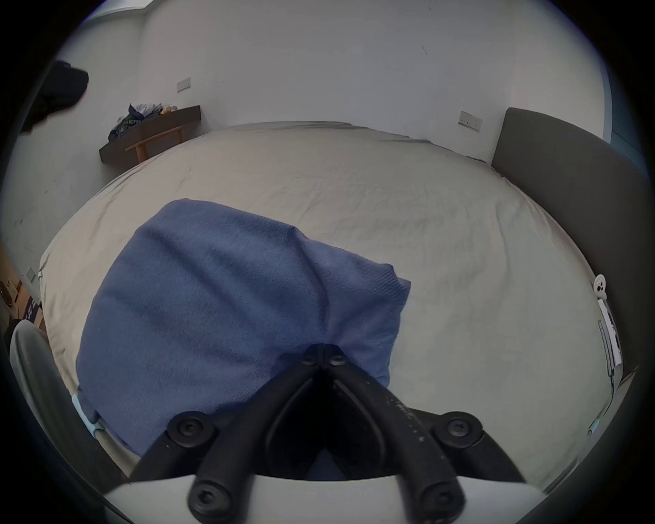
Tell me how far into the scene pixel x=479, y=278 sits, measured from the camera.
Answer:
177 millimetres
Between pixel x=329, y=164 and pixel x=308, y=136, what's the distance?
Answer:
371 millimetres
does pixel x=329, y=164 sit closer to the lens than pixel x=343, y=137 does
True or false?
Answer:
true
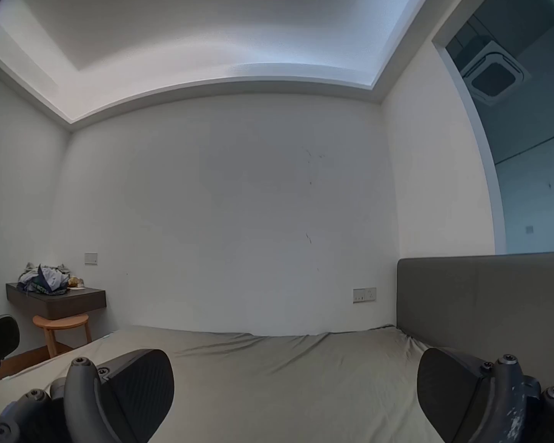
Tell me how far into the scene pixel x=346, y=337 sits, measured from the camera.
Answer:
1213 millimetres
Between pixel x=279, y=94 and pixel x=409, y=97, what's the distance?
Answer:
1035 millimetres
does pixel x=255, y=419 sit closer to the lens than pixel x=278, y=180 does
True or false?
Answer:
true
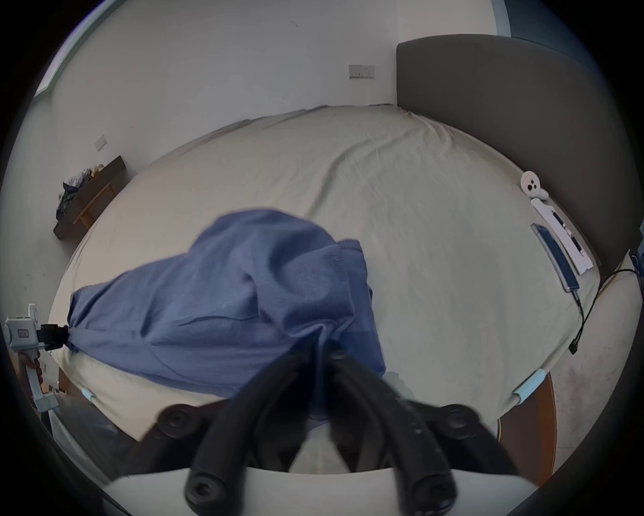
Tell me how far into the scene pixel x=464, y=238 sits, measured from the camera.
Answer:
212 millimetres
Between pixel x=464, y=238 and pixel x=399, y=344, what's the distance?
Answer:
176 millimetres
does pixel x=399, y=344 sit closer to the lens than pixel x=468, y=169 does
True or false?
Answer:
true
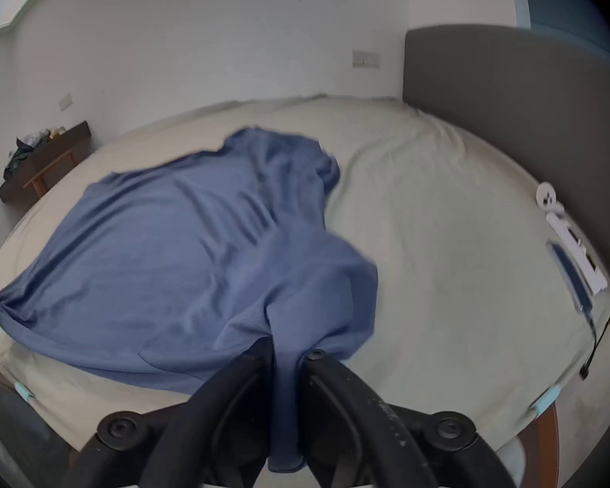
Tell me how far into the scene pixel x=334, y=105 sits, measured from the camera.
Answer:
875 millimetres
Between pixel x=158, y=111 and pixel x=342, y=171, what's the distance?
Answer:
1429 millimetres
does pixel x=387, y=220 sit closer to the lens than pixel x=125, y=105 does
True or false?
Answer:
true
